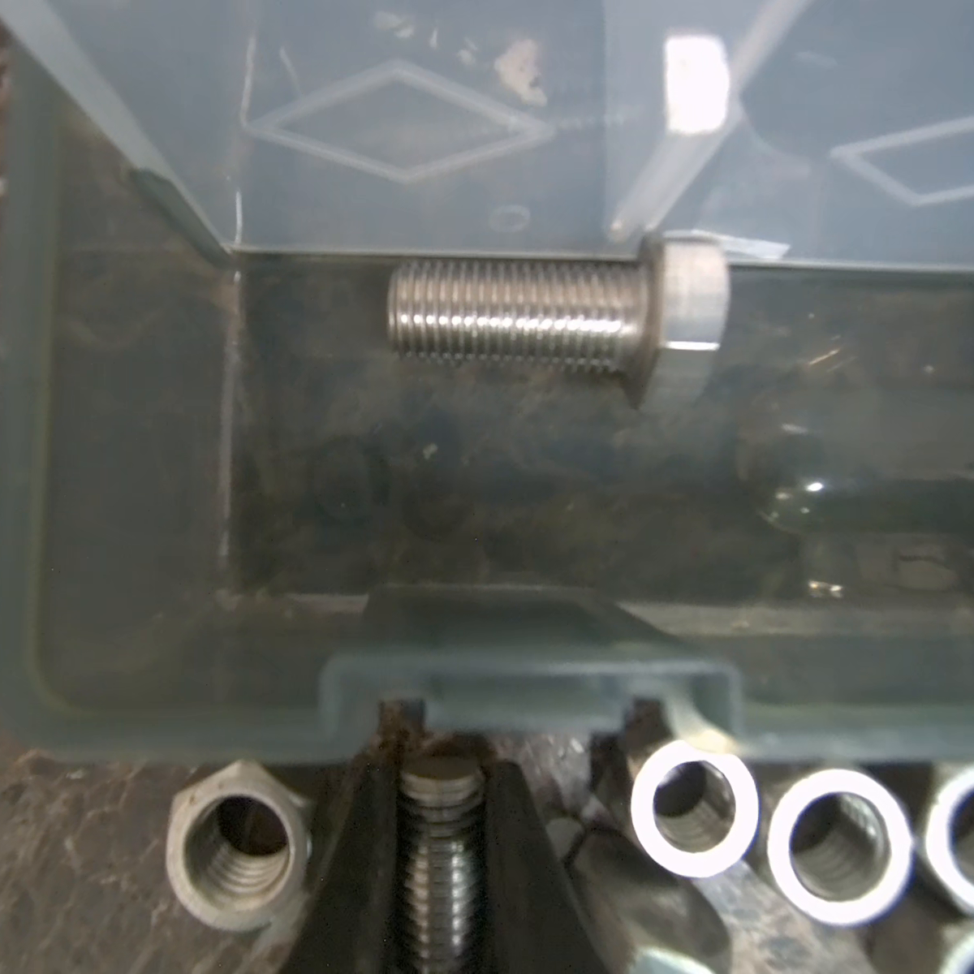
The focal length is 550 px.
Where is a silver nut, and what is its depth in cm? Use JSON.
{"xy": [235, 887], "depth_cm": 9.1}
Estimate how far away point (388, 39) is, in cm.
10.4
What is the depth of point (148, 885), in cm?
10.0
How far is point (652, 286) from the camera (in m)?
0.081
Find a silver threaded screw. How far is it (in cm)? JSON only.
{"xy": [441, 782], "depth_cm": 8.5}
